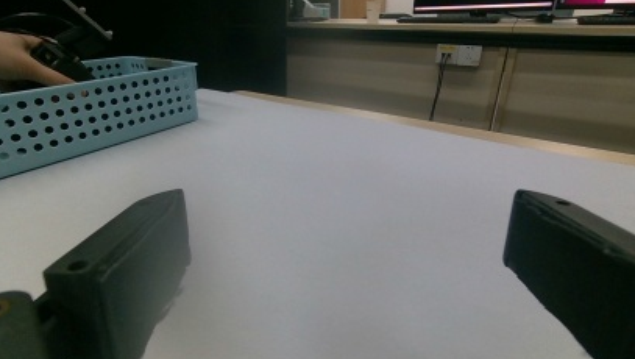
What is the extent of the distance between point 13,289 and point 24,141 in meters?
0.209

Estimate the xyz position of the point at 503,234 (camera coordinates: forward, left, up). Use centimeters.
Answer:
(25.3, -13.9, -4.1)

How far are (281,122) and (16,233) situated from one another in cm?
32.4

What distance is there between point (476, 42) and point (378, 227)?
132.6 cm

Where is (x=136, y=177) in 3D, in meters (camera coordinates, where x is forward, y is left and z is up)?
(0.353, 0.189, 0.002)

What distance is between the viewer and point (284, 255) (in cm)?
23.9

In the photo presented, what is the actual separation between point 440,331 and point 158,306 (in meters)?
0.156

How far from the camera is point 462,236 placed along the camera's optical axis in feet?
0.829

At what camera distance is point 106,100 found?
1.332ft

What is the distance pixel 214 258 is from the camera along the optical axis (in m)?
0.238

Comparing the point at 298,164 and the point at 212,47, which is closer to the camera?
the point at 298,164

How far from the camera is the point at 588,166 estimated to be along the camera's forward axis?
0.349 meters

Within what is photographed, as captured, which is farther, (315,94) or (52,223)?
(315,94)

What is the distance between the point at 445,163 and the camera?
36.5 cm

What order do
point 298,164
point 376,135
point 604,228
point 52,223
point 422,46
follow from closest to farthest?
point 604,228 < point 52,223 < point 298,164 < point 376,135 < point 422,46

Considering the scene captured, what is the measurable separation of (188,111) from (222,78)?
2.461 ft

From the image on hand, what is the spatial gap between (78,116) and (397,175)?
1.196 ft

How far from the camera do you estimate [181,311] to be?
7.74 inches

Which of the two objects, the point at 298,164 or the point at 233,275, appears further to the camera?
the point at 298,164

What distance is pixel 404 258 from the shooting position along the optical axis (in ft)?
0.767

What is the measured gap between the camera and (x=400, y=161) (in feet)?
1.217

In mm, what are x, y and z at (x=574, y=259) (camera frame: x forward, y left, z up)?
(71, -54, -17)

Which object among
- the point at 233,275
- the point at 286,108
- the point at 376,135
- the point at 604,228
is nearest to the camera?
the point at 604,228
